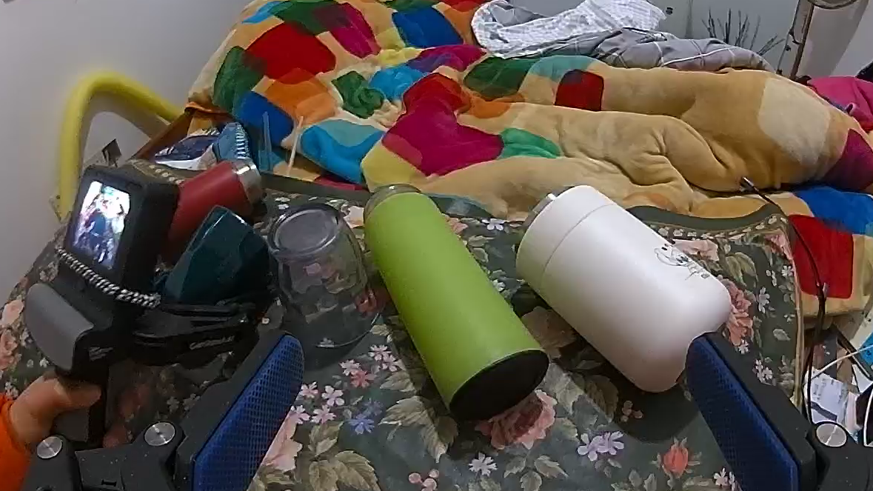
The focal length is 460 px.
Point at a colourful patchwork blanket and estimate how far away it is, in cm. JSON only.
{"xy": [378, 88], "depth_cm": 81.5}
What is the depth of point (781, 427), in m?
0.067
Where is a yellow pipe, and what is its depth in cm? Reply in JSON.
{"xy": [115, 85], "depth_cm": 100.8}
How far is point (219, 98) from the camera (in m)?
0.740
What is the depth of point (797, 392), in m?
0.318
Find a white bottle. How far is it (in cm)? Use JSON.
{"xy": [629, 292], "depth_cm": 24.8}
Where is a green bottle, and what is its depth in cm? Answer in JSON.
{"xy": [481, 359], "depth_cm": 22.8}
